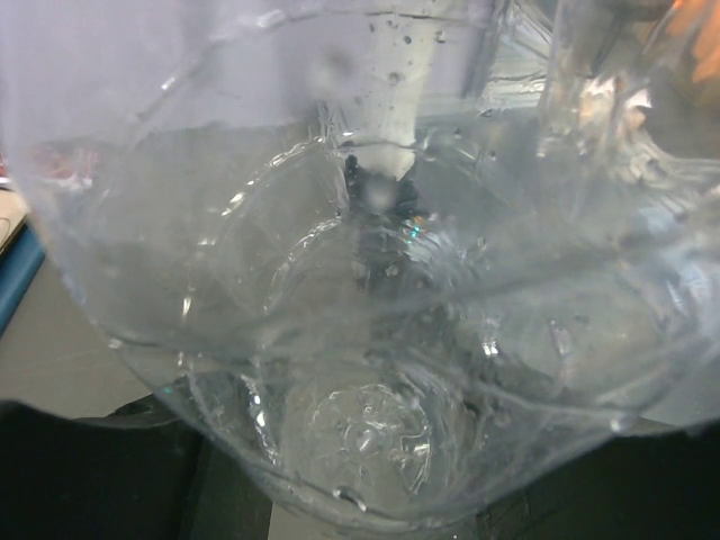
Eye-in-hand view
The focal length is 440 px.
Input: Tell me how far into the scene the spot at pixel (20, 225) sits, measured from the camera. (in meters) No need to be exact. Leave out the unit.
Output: 0.57
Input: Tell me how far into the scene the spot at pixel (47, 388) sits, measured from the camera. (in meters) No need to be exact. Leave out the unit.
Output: 0.47
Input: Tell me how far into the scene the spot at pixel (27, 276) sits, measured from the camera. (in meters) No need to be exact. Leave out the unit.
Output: 0.54
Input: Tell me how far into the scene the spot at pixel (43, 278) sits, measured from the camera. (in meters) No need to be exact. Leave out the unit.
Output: 0.55
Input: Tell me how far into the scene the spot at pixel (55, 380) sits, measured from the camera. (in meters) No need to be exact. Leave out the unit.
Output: 0.48
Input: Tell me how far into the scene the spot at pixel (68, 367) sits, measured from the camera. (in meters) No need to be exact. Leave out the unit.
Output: 0.49
